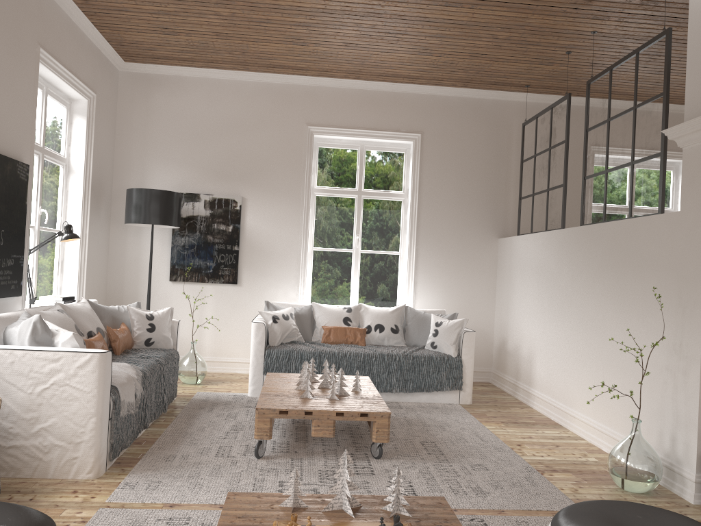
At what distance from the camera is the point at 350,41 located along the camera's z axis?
5.26m

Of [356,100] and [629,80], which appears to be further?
[356,100]

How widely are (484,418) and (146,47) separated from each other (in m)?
4.47

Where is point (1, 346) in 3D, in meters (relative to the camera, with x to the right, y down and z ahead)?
(-1.74, 0.42, 3.02)

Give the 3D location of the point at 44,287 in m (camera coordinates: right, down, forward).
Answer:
(-2.60, 0.21, 5.16)

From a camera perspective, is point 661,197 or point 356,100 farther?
point 356,100

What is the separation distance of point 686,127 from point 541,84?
3087 millimetres

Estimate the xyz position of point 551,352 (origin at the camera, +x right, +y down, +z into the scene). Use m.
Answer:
(1.65, 0.73, 4.99)

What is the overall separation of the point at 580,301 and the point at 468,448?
4.78 ft

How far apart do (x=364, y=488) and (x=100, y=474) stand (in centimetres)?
134

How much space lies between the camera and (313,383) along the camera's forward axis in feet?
14.0

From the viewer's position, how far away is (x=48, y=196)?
16.9ft

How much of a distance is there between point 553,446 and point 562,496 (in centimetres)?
97

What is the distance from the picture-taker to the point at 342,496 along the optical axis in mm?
2043

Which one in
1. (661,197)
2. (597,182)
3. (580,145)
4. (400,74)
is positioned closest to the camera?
(661,197)

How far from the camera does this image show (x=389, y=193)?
6573 mm

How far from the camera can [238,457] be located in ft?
11.4

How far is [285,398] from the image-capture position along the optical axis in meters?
3.72

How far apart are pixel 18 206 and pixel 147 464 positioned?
6.59 feet

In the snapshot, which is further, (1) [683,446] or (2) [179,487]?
(1) [683,446]

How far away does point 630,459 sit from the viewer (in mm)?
3205

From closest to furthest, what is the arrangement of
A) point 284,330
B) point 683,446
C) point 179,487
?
point 179,487 < point 683,446 < point 284,330

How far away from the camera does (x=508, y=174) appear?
256 inches
